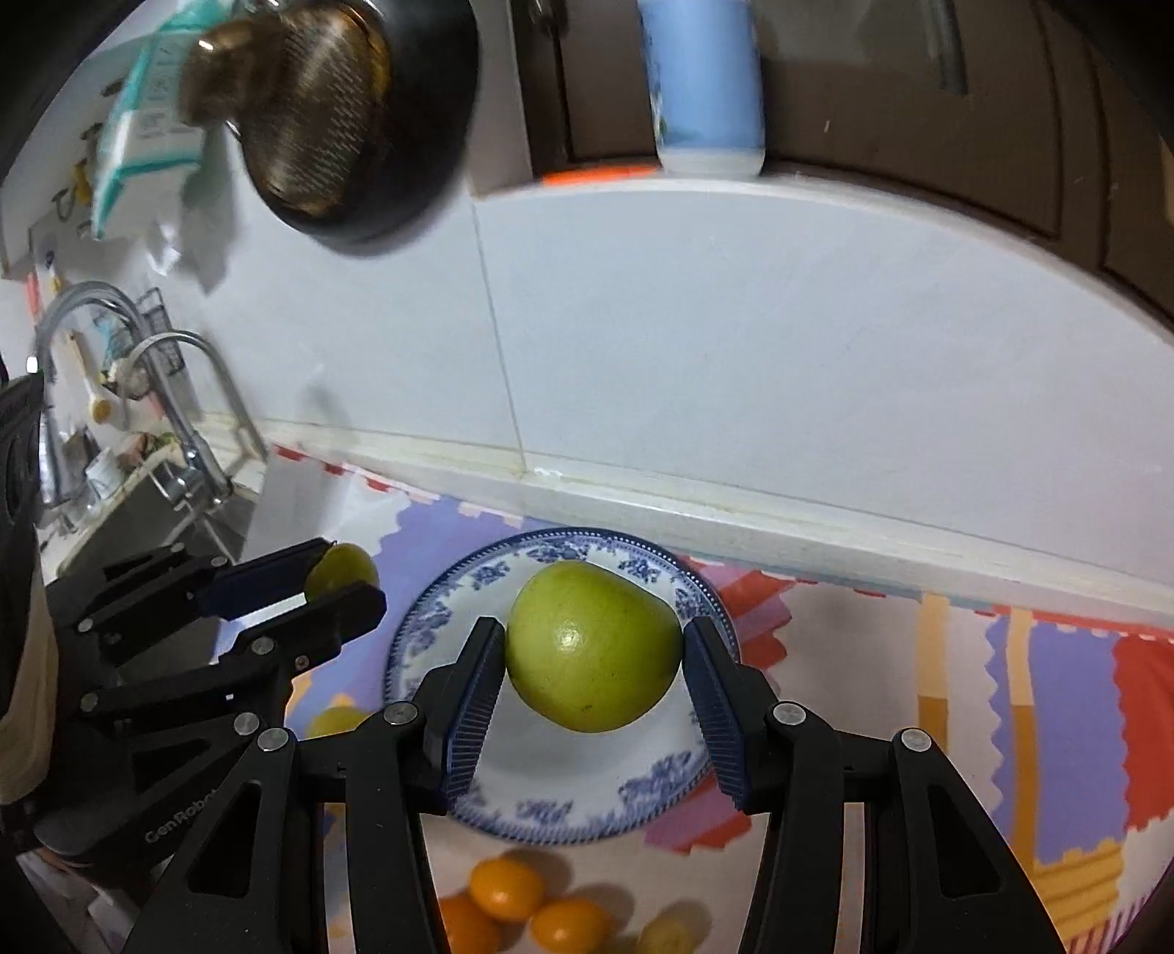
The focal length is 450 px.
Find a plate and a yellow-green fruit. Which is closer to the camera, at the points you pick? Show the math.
Plate: pixel (548, 783), depth ≈ 20.6 cm
Yellow-green fruit: pixel (593, 647), depth ≈ 10.6 cm
Depths: 10.6 < 20.6
Answer: yellow-green fruit
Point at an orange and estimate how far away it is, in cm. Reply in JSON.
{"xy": [507, 889], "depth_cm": 14.6}
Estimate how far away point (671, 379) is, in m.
0.252
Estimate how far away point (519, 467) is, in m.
0.346
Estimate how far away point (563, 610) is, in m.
0.109
